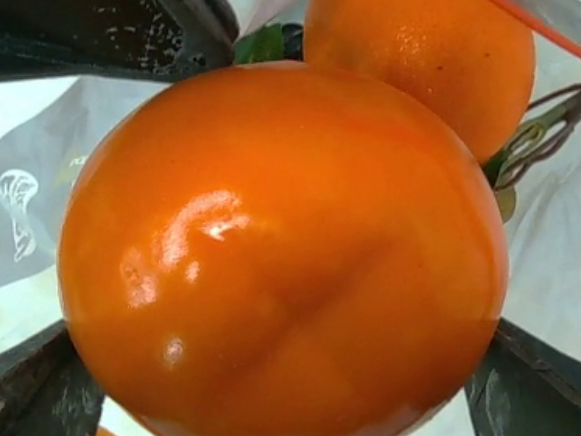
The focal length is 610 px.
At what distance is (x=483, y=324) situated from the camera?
105 millimetres

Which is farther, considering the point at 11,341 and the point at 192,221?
the point at 11,341

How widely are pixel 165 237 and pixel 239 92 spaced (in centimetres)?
2.7

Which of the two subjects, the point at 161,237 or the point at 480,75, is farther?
the point at 480,75

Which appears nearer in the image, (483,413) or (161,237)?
(161,237)

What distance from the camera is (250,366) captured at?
0.095 metres

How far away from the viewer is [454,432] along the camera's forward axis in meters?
0.359

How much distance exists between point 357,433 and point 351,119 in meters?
0.052

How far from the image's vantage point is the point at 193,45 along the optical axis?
0.380ft

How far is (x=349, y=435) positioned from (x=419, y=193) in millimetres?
41

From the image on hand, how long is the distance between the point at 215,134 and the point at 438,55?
0.094 m

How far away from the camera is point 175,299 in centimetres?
9.3

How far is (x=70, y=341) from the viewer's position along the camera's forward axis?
0.373 feet

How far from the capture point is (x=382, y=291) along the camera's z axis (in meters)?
0.095

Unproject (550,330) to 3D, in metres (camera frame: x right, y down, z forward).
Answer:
(0.152, 0.066, 0.351)

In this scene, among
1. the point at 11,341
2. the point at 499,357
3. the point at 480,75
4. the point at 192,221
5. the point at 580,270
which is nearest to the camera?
the point at 192,221

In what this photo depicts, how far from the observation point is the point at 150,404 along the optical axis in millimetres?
100

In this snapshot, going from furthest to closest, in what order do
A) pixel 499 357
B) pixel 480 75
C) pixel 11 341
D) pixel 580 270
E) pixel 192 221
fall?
pixel 11 341, pixel 580 270, pixel 480 75, pixel 499 357, pixel 192 221

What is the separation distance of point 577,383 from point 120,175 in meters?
0.077

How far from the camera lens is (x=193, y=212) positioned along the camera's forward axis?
0.303ft

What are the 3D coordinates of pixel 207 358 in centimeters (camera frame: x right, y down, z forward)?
(-1.3, 2.2, 9.4)

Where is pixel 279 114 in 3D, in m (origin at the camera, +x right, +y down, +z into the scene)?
(-0.002, -0.016, 0.097)

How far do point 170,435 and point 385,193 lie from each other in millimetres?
55
